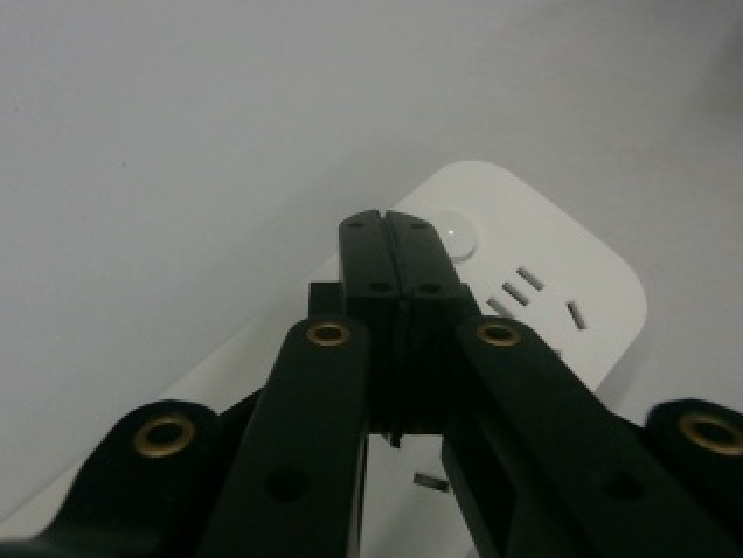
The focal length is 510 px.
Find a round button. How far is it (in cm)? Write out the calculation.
Pixel: (454, 227)
Endpoints: (445, 212), (469, 255)
Size in pixels = √((469 − 445)² + (255 − 212)²) = 49 px
Physical size ≈ 1.3 cm
Depth = focal length × physical size / size in pixels = 510 × 1.3 / 49 = 13.5 cm
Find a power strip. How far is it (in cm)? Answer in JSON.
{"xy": [543, 274], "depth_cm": 13.3}
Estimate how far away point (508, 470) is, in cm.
6.1
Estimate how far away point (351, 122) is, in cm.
19.4
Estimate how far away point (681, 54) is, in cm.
22.8
